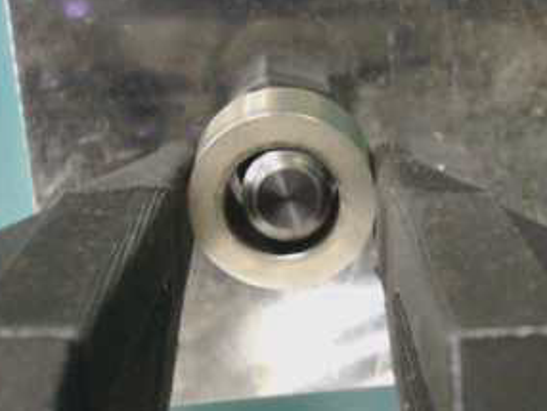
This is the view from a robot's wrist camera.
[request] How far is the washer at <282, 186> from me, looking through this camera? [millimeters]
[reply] 158 mm.
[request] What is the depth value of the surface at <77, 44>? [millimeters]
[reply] 205 mm.
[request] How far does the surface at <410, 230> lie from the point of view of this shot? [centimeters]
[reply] 12.2 cm.
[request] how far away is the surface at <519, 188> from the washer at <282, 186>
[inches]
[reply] 2.7 in.
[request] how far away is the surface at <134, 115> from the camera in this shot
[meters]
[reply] 0.209 m.
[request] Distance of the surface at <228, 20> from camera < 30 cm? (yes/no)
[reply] Yes.
